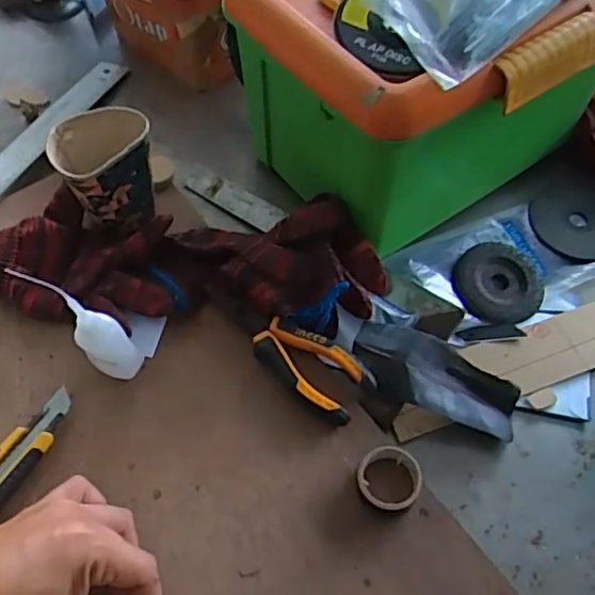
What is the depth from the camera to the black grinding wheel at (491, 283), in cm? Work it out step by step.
Edges: (450, 282), (543, 282)
Physical size across the view ~ 8.0 cm
Size in pixels = 543 - 450 = 93 px
Focal length ~ 630 px
Depth = focal length * physical size / size in pixels = 630 * 8.0 / 93 = 54.2 cm
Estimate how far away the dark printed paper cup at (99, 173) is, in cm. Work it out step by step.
Edges: (106, 106), (106, 224)
Physical size across the view ~ 10.0 cm
Size in pixels = 224 - 106 = 118 px
Depth = focal length * physical size / size in pixels = 630 * 10.0 / 118 = 53.4 cm
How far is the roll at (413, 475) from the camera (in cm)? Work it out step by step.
Edges: (356, 478), (422, 478)
Physical size across the view ~ 4.6 cm
Size in pixels = 422 - 356 = 66 px
Depth = focal length * physical size / size in pixels = 630 * 4.6 / 66 = 43.9 cm
